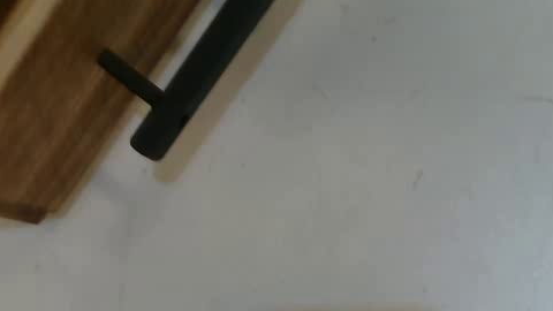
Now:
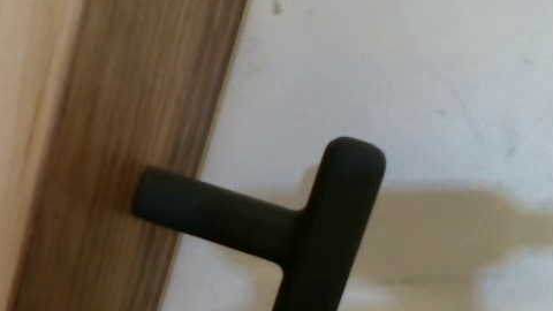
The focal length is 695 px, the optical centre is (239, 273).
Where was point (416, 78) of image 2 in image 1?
out of view
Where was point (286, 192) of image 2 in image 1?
[490, 24]
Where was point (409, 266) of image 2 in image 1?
[552, 87]
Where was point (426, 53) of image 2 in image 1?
out of view
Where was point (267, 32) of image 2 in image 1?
out of view
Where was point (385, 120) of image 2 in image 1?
out of view
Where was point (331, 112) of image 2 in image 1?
out of view
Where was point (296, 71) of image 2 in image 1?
out of view
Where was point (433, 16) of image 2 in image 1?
out of view
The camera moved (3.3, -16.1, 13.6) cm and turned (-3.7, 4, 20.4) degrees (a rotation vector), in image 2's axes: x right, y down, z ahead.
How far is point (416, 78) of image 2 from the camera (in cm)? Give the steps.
Same point in image 1: out of view, so can't triangulate
Estimated depth ≈ 21.8 cm
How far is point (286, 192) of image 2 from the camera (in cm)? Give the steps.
Same point in image 1: (490, 24)
Lens distortion: small
Without the rotation = (490, 24) rotated by (3.7, -4, -20.4) degrees = (333, -87)
Disparity in y = -87 - 192 = -279 px
Pixels from centre = -87 - 273 = -360 px
Depth = (focal length × move down - pixels from centre × move ahead) / disparity = (695 × (-16.1) - (-360) × 13.6) / (-279) = (-11189.5 - (-4896)) / (-279) = -6293.5 / (-279) = 22.6 cm
